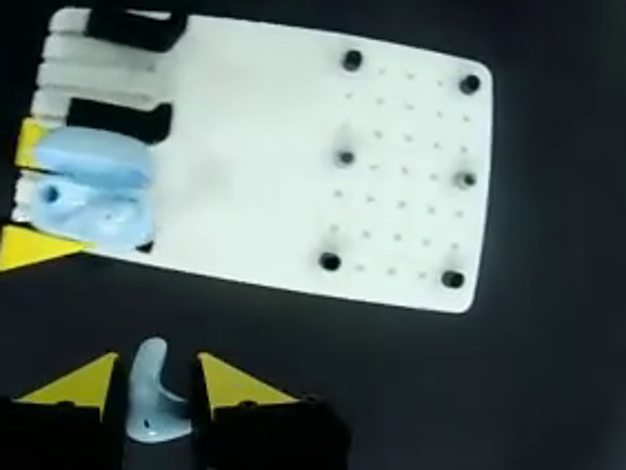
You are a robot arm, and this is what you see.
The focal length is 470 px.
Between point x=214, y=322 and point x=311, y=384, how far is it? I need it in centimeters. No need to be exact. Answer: 7cm
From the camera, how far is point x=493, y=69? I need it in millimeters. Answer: 298mm
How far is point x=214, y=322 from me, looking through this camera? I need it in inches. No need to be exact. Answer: 11in
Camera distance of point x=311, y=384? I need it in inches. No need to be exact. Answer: 11in
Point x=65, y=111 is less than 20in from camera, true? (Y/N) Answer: Y
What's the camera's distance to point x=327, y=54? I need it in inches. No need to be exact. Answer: 11in
